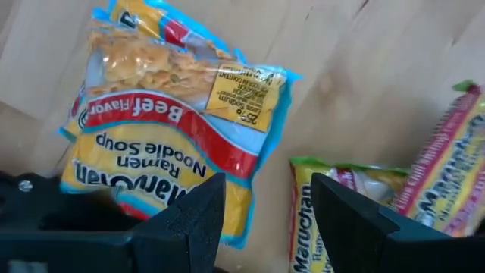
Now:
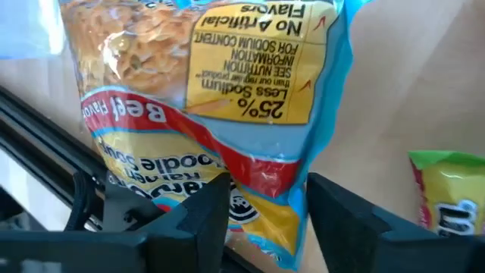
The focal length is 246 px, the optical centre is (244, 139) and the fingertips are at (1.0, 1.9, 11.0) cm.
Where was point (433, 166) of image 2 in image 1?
[300, 164]
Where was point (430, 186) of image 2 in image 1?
[298, 175]
